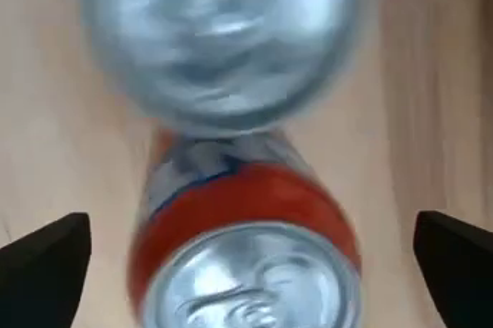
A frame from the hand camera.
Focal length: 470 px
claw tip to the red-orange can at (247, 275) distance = 0.015m
